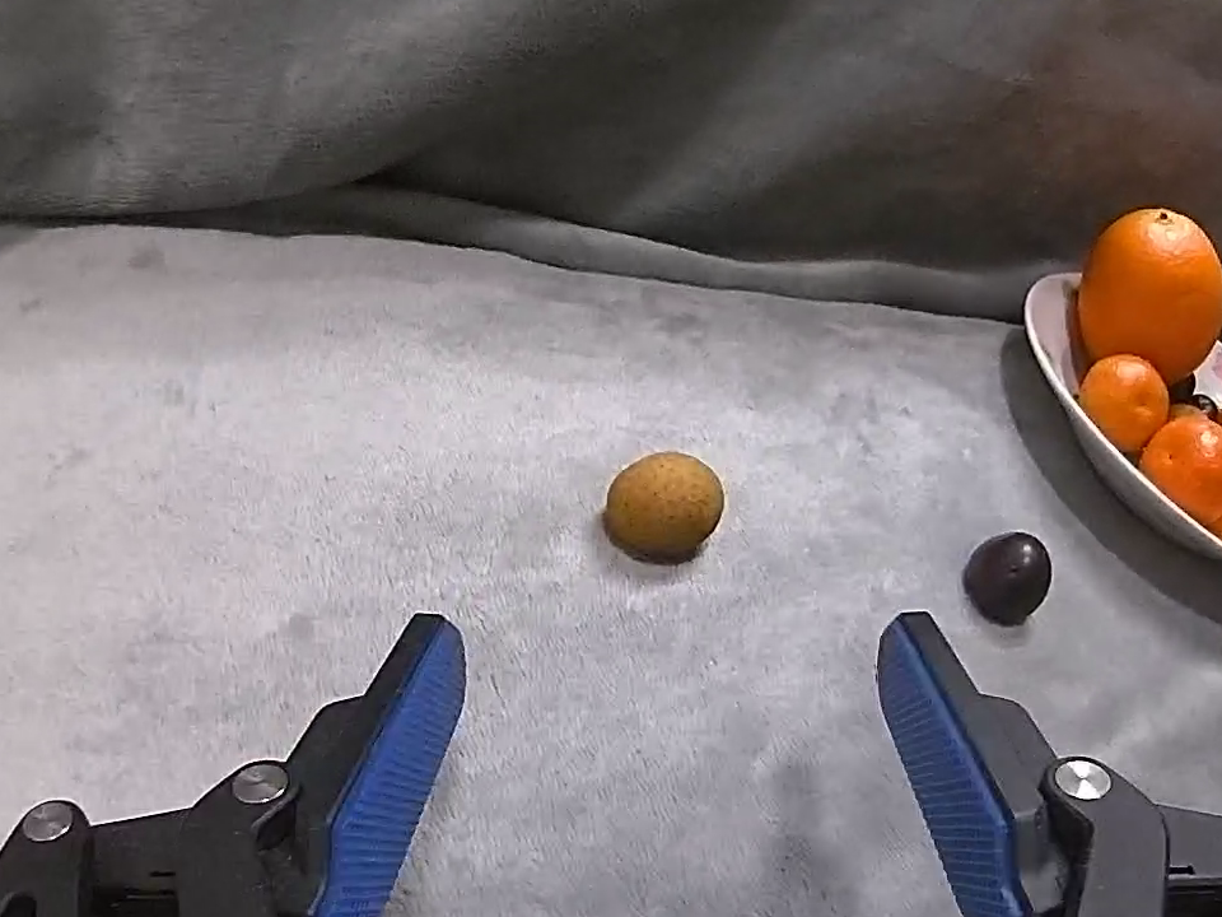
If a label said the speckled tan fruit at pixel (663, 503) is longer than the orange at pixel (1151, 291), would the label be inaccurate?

Yes

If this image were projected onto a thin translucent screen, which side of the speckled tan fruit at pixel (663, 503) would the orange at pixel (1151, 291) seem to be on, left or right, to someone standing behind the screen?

Left

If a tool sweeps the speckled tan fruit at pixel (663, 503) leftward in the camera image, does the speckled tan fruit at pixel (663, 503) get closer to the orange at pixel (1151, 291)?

No

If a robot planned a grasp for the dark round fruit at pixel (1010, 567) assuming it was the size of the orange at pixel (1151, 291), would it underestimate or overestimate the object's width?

Overestimate

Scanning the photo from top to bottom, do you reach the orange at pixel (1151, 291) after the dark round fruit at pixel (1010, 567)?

No

